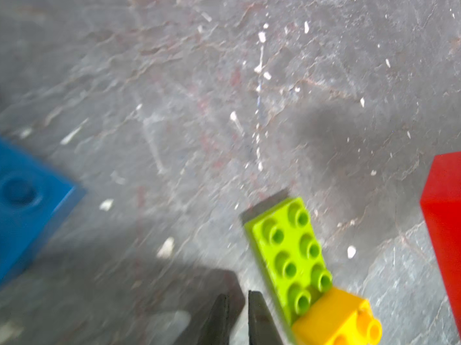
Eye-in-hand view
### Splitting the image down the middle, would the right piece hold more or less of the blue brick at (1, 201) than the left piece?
Less

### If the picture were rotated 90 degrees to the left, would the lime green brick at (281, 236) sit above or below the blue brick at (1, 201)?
Above

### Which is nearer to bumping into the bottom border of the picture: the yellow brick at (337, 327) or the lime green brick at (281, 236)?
The yellow brick

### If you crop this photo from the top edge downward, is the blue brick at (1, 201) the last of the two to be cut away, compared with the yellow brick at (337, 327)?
No

